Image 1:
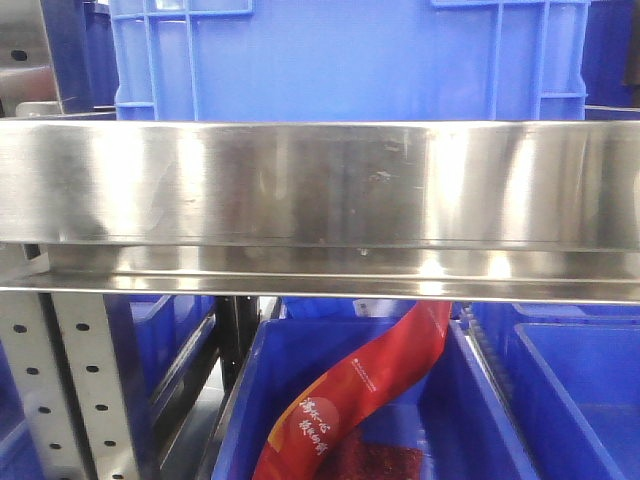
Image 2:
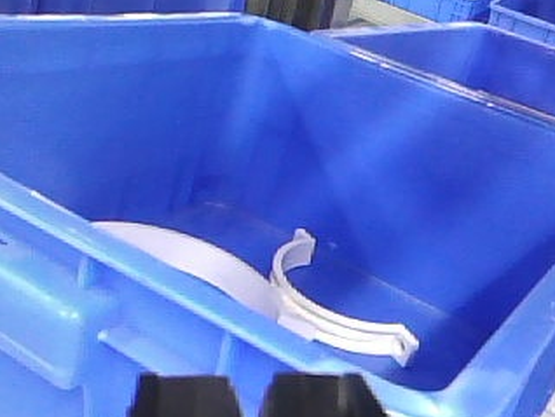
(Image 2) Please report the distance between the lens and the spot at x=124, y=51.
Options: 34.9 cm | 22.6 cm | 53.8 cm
53.8 cm
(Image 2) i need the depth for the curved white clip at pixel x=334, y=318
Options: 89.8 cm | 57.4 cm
57.4 cm
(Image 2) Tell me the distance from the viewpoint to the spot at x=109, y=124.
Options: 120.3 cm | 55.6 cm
55.6 cm
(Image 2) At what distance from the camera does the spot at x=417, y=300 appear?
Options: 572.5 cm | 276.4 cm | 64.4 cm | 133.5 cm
64.4 cm
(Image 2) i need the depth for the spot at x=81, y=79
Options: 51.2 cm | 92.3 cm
51.2 cm
